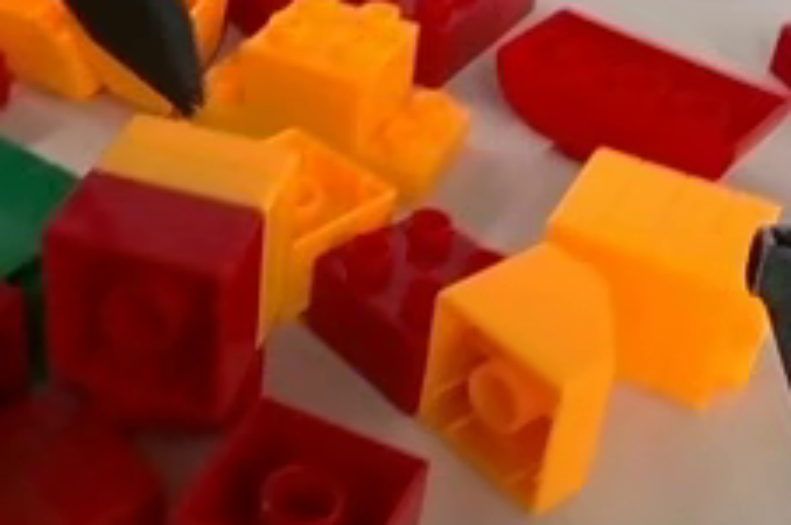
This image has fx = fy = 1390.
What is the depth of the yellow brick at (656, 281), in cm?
26.6
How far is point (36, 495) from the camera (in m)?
0.21
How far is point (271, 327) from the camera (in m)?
0.26
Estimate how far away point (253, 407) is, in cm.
22.0
